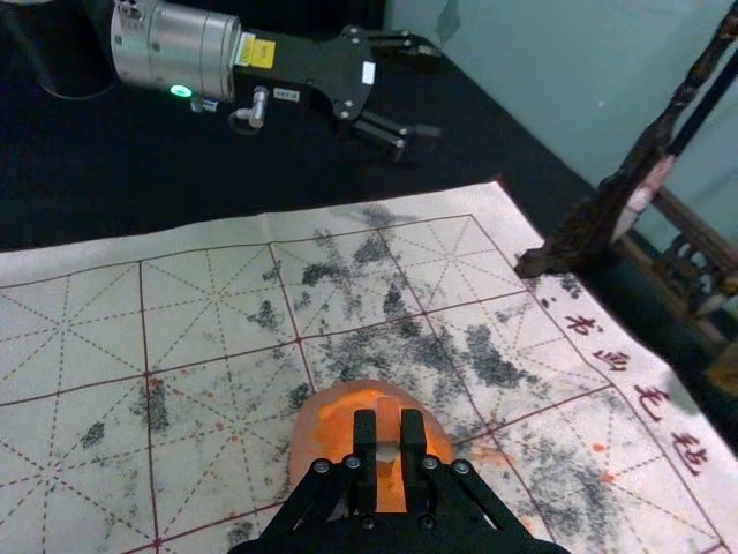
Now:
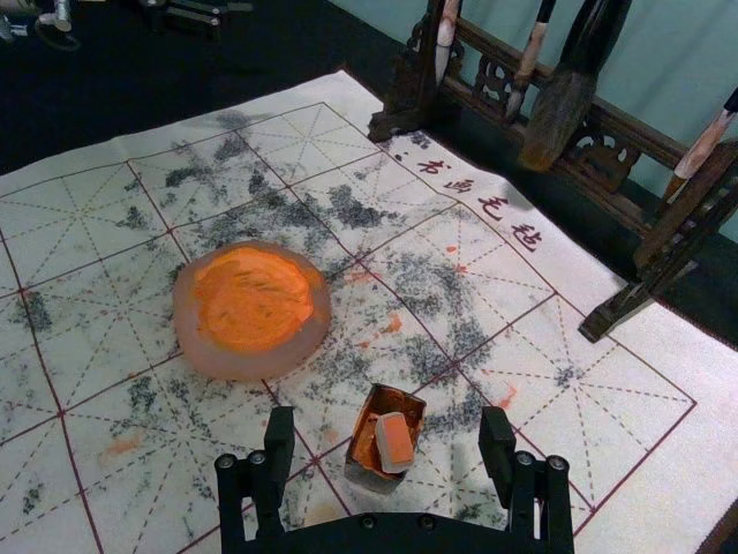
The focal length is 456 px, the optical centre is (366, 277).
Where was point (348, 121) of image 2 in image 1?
[495, 245]
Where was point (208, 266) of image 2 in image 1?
[335, 403]
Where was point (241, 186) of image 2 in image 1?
[376, 301]
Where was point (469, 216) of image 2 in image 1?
[623, 407]
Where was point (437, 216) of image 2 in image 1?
[586, 397]
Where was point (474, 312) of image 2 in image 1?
[619, 543]
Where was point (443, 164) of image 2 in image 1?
[594, 324]
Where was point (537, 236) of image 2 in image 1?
[703, 454]
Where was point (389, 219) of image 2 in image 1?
[528, 383]
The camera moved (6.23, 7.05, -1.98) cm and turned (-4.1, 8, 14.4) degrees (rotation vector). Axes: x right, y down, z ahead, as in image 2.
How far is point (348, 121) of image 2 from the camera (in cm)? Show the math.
Match in image 1: (495, 245)
Lens distortion: small
Corrected for the turn = (495, 245) rotated by (4.1, -8, -14.4) degrees = (414, 191)
Shift in y = 191 - 121 = 70 px
Pixels from centre = 191 - 277 = -86 px
Depth = (focal length * move down - pixels from centre * move ahead) / shift = (456 * 7.05 - (-86) * (-1.98)) / 70 = (3214.8 - 170.28) / 70 = 3044.52 / 70 = 43.5 cm
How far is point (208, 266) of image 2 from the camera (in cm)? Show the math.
Match in image 1: (335, 403)
Lens distortion: small
Corrected for the turn = (335, 403) rotated by (4.1, -8, -14.4) degrees = (300, 382)
Shift in y = 382 - 266 = 116 px
Pixels from centre = 382 - 277 = 105 px
Depth = (focal length * move down - pixels from centre * move ahead) / shift = (456 * 7.05 - 105 * (-1.98)) / 116 = (3214.8 - (-207.9)) / 116 = 3422.7 / 116 = 29.5 cm
